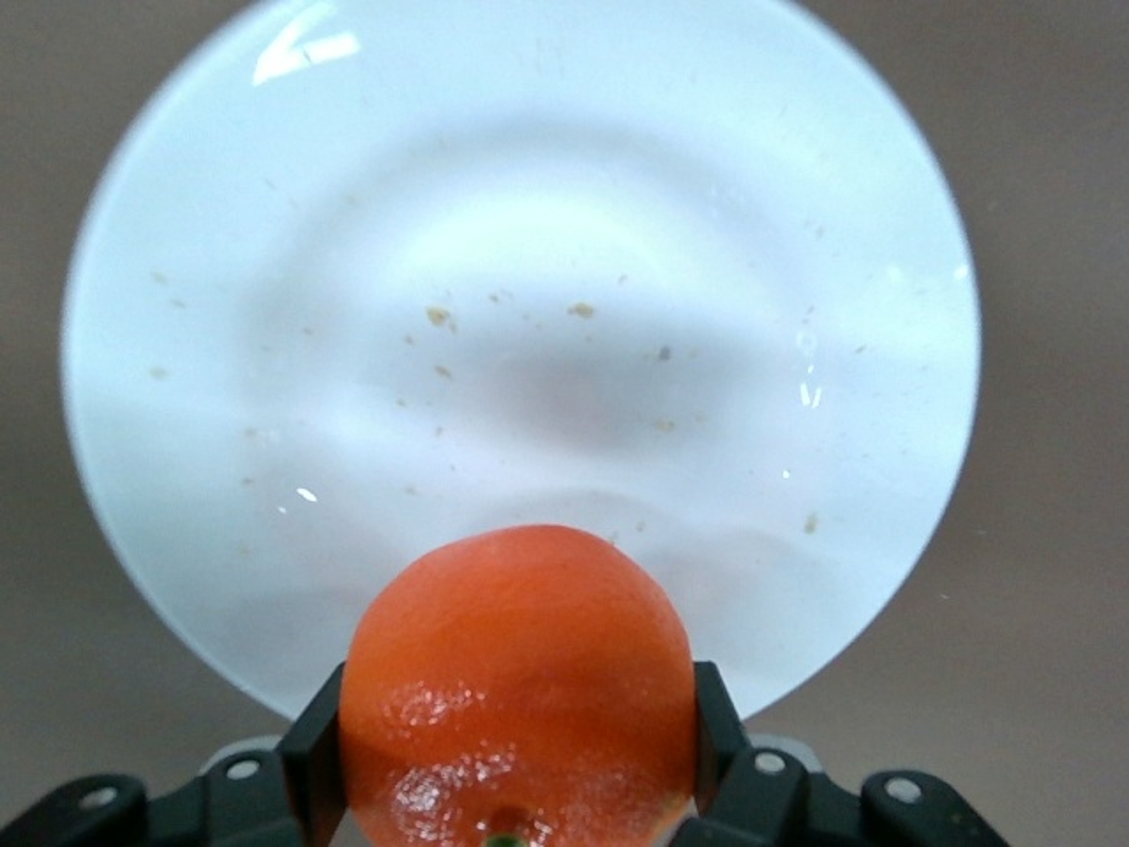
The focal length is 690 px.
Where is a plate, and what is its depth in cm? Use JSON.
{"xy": [530, 265], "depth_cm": 17.5}
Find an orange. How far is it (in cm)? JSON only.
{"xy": [515, 680], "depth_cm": 12.0}
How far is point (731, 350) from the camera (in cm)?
18.5
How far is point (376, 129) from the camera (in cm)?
15.1
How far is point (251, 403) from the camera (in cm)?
17.9
